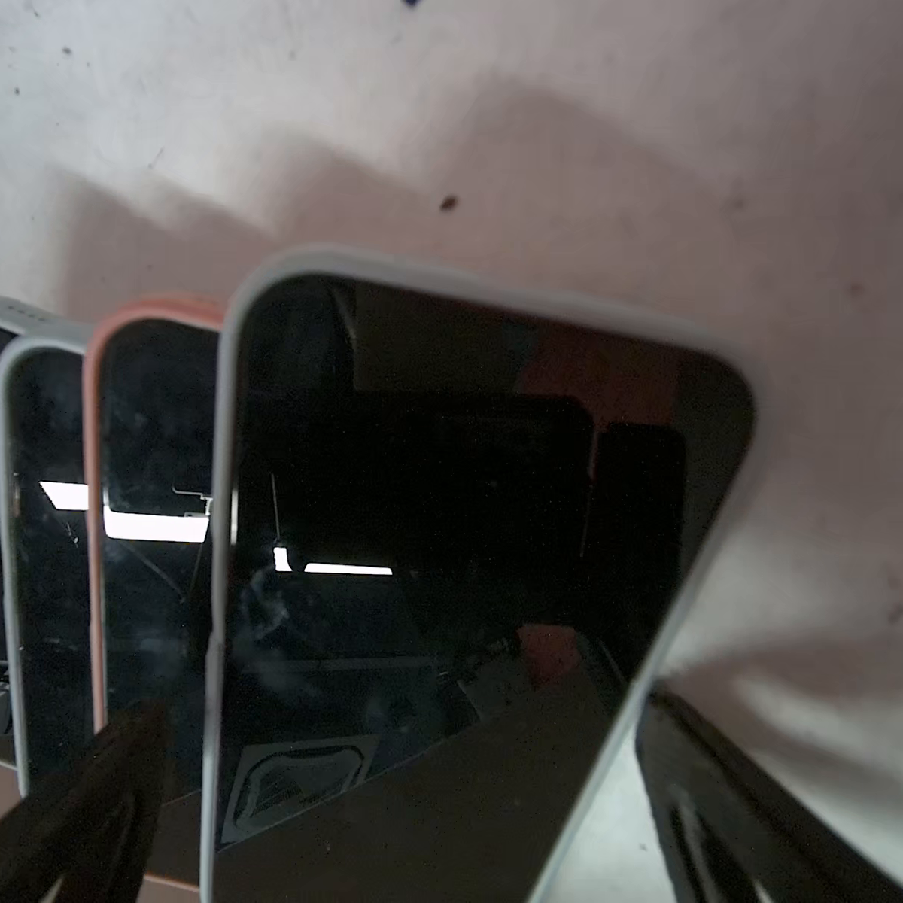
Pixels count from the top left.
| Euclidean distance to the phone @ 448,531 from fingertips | 0.04 m |
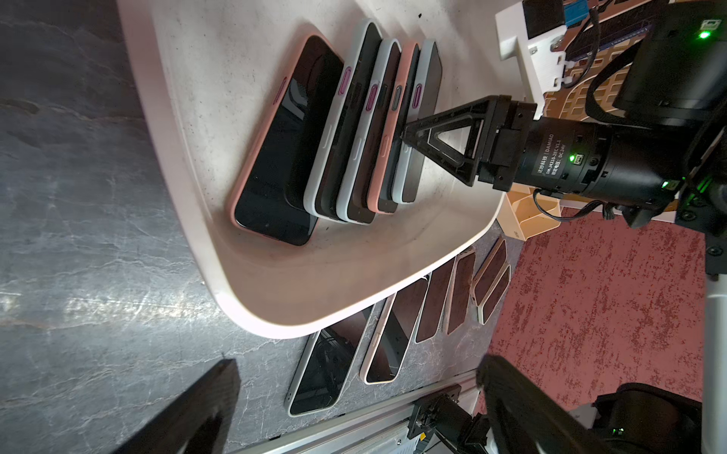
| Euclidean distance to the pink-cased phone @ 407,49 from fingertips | 0.25 m |
